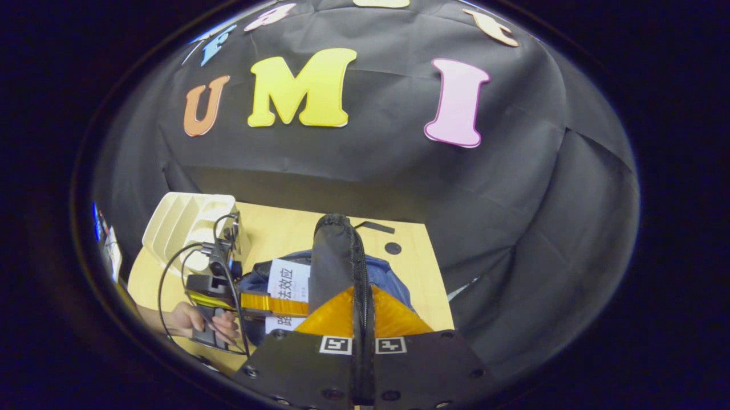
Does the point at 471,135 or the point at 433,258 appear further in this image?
the point at 433,258

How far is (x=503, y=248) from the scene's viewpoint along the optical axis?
2.159 feet

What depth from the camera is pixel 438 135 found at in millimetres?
436

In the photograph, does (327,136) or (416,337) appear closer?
(416,337)

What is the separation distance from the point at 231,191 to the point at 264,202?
0.18m

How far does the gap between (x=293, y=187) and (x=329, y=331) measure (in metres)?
0.63

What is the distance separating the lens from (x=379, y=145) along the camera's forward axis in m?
0.49

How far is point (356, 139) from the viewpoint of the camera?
1.609 feet

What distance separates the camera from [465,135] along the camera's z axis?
0.41 metres

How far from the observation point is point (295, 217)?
2.249 feet

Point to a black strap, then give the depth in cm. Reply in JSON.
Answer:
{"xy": [373, 226], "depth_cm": 67.8}

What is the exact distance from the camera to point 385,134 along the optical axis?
1.534ft

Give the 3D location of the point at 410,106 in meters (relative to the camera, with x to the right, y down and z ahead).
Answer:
(0.133, -0.353, 0.399)

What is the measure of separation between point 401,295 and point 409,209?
14.35 inches

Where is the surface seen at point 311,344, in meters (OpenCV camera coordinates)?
(-0.021, 0.060, 0.062)

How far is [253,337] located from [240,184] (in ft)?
2.14

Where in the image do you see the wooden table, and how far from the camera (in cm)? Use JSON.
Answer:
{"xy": [279, 228], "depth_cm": 63.1}

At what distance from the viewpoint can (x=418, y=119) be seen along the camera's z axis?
0.42 meters

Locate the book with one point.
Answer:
[288, 279]

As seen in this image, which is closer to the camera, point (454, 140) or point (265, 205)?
point (454, 140)
